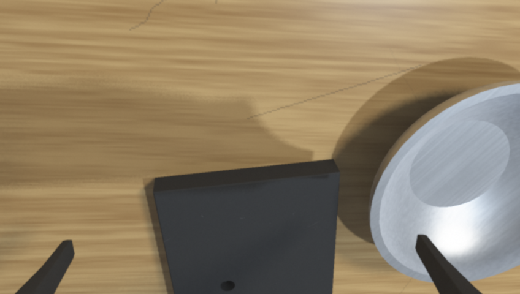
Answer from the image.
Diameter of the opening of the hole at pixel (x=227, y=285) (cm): 0.7 centimetres
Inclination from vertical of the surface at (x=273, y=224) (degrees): 90 deg
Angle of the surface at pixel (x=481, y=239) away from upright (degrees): 46 deg
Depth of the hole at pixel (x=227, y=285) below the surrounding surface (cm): 0.6 centimetres
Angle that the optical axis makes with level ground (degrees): 59 deg
